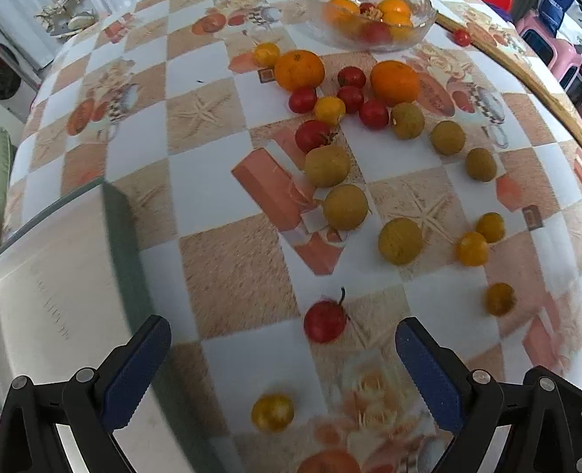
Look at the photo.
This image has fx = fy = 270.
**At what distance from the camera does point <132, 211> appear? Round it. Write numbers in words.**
seventeen centimetres

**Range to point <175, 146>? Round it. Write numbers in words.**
eighteen centimetres

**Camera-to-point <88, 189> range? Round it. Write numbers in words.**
fourteen centimetres

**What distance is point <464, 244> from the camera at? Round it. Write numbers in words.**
fourteen centimetres

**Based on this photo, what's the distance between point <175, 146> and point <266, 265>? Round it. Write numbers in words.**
twelve centimetres

